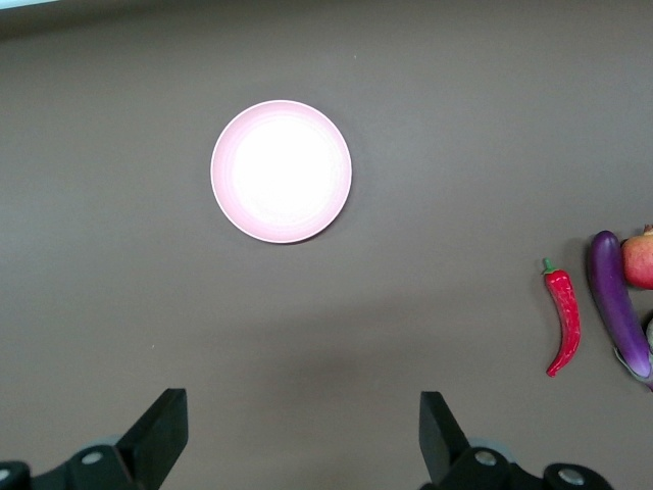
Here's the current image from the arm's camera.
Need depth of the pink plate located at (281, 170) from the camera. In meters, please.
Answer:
Seen from the camera, the pink plate located at (281, 170) lies at a depth of 0.565 m.
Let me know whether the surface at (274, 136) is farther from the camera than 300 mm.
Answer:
Yes.
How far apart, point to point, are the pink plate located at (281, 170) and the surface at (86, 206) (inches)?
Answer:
In the real scene, the pink plate located at (281, 170) and the surface at (86, 206) are separated by 11.7 in, point to point.
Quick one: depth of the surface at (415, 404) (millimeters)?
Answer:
Looking through the camera, the surface at (415, 404) is about 587 mm away.
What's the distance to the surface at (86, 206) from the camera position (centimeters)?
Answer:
The depth of the surface at (86, 206) is 58.5 cm.
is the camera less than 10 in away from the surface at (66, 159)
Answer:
No.
